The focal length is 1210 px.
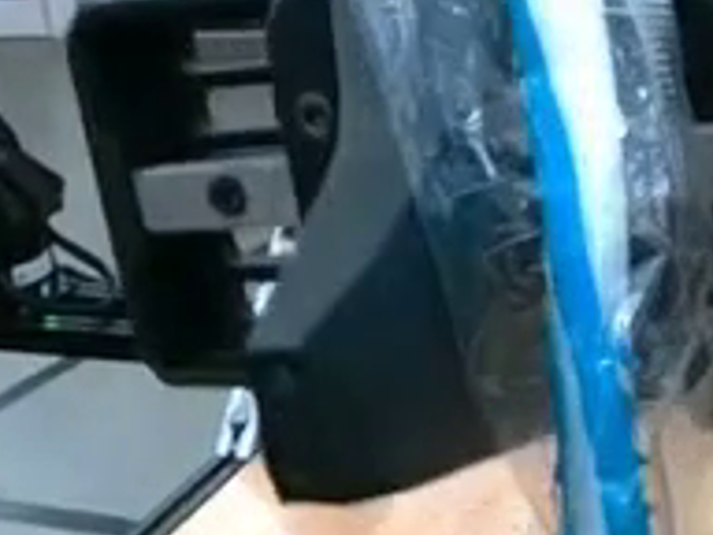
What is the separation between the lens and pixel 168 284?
0.183m

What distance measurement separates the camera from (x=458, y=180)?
0.097 metres

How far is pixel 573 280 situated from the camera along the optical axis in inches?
3.51

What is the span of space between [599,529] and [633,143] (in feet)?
0.097

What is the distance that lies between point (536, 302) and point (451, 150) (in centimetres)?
1.4

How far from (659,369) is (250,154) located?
0.313 feet

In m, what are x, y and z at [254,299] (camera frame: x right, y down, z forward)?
(-0.015, 0.005, 0.188)

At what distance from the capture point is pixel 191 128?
0.592 ft

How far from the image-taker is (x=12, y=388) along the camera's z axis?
2.980m

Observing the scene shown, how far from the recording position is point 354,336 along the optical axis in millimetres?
88

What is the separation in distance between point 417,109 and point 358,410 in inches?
0.97

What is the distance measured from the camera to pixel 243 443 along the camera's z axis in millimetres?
630

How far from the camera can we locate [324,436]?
0.277 feet

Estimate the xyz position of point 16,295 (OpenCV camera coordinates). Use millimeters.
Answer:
(-216, 20, 804)

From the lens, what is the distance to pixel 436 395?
3.79 inches

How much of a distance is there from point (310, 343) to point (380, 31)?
26 millimetres

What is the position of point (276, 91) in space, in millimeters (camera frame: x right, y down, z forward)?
(-9, -21, 149)
